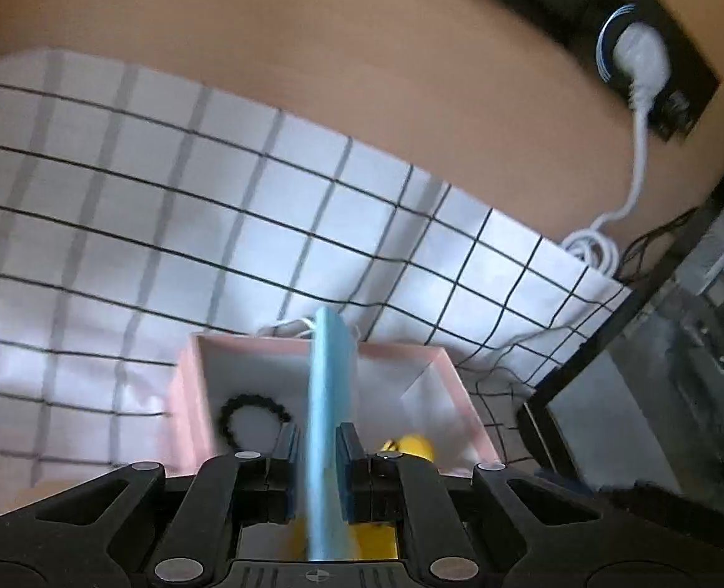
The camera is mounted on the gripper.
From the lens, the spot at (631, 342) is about 35.6 centimeters away.
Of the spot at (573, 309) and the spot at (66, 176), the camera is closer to the spot at (66, 176).
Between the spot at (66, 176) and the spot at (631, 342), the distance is 44.1 centimeters.
